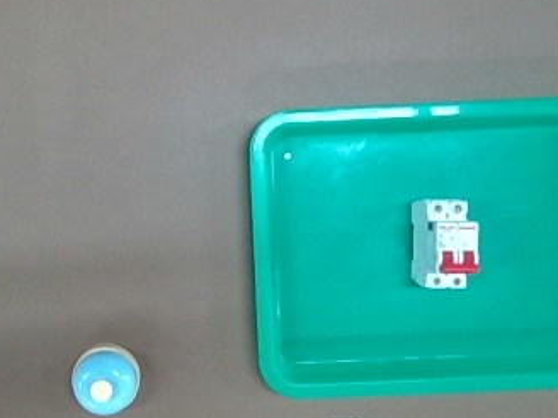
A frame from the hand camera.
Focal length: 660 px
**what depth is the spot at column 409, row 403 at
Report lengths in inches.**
about 26.0 inches

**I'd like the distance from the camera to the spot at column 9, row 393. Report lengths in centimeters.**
about 61.1 centimeters

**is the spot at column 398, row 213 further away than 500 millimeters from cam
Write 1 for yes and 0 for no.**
1

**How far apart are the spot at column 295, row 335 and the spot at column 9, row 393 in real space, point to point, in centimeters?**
about 28.3 centimeters

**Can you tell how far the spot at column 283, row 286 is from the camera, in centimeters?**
about 63.7 centimeters

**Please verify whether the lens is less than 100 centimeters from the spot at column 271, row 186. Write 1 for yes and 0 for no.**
1

